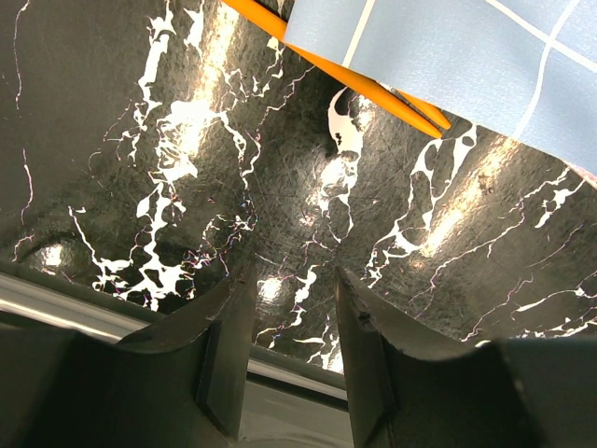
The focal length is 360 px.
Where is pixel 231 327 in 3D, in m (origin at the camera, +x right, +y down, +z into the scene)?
(-0.019, 0.028, 0.104)

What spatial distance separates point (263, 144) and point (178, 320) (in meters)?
0.13

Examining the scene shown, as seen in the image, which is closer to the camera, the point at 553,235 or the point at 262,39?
the point at 262,39

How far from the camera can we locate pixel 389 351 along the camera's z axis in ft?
0.23

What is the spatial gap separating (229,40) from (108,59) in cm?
6.1

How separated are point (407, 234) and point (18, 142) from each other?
229 mm

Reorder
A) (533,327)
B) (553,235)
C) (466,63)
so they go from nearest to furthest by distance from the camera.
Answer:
(466,63) → (553,235) → (533,327)

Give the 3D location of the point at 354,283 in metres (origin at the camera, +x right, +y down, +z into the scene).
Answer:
(0.018, 0.019, 0.123)

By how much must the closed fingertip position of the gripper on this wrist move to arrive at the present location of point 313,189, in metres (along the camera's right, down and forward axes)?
(0.010, -0.041, 0.058)

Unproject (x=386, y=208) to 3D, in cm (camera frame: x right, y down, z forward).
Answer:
(5.0, -1.1, 21.2)

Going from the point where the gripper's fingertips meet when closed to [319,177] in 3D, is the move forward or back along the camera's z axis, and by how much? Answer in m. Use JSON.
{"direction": "forward", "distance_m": 0.054}

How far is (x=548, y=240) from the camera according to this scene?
218mm

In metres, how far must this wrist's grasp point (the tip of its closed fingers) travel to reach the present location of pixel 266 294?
0.11

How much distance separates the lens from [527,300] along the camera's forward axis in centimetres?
24.3

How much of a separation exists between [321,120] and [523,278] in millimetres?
167

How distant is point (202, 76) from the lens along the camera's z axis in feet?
0.58

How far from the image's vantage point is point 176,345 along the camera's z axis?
0.225ft

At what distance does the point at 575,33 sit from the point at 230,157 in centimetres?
17.1

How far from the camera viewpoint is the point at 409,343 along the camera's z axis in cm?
7.3

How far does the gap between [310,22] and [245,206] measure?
0.343 feet

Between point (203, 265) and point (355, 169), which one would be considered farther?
point (203, 265)

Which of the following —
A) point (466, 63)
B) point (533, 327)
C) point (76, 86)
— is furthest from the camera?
point (533, 327)

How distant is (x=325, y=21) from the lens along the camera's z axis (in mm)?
148

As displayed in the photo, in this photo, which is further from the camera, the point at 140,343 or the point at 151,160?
the point at 151,160

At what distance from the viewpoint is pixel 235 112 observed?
0.19 metres

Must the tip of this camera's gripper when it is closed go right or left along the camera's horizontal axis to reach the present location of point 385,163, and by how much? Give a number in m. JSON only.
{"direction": "right", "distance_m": 0.048}

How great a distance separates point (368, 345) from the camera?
89 mm
